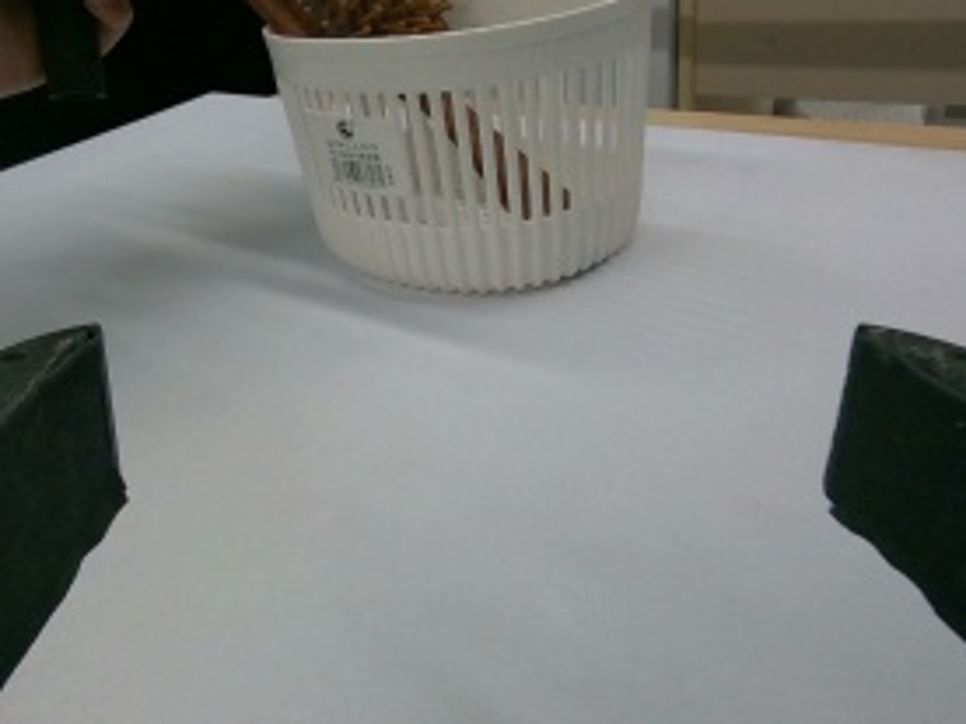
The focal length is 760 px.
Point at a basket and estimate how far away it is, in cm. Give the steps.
Position in the image: (484, 180)
Opposite edges: (313, 203), (649, 46)
Span in pixels = sqrt((649 - 313)**2 + (203 - 46)**2) = 371 px
Physical span ~ 14.3 cm
Depth = focal length * physical span / span in pixels = 760 * 14.3 / 371 = 29.3 cm
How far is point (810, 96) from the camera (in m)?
1.338
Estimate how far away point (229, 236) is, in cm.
39.4
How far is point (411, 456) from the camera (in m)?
0.224
